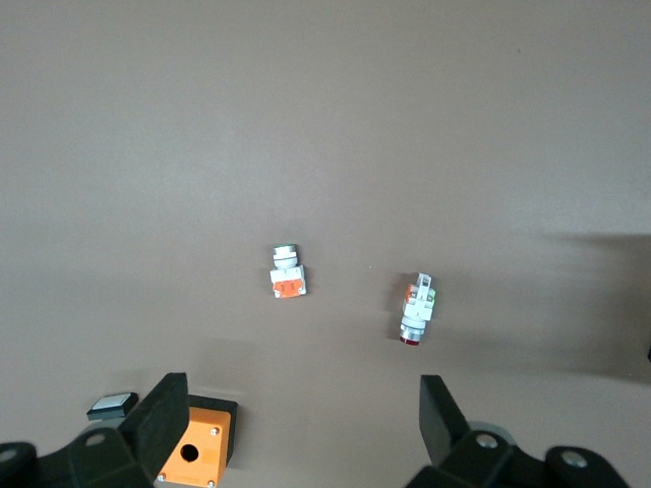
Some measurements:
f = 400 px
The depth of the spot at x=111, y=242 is 50.5cm.
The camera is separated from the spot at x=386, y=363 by 49.6cm.
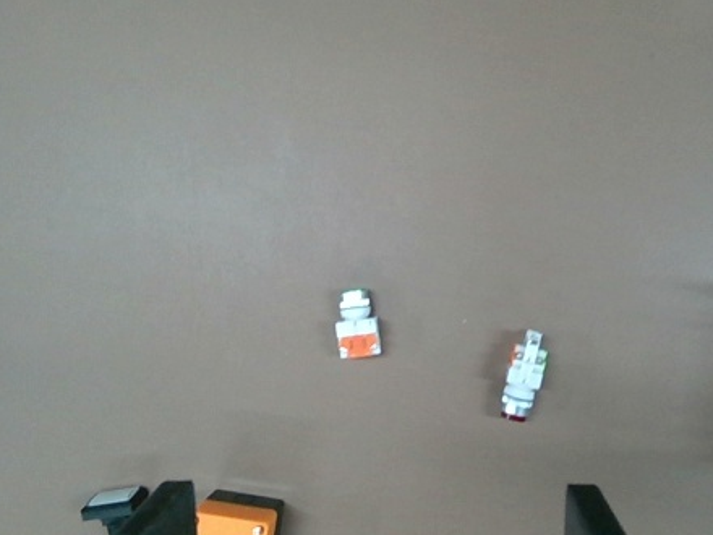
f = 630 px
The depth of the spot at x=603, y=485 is 57.5cm.
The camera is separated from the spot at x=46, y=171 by 64.7cm.
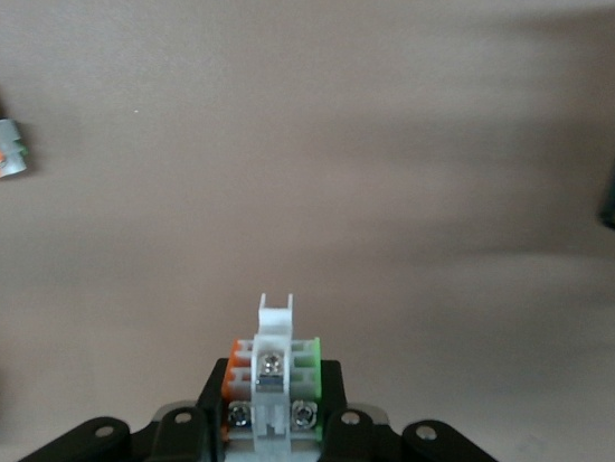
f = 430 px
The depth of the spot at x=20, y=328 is 33.8cm.
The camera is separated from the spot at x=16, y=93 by 28.4cm.
